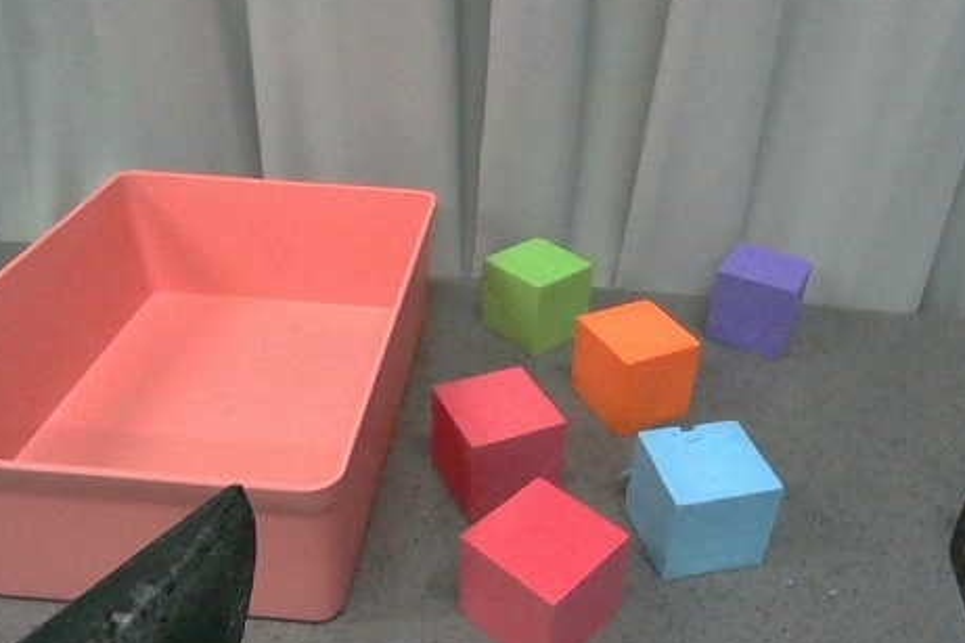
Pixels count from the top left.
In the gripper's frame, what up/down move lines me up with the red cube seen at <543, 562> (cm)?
The gripper should go 20.6 cm down.
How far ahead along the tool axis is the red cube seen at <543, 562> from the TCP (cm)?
Still 21.2 cm.
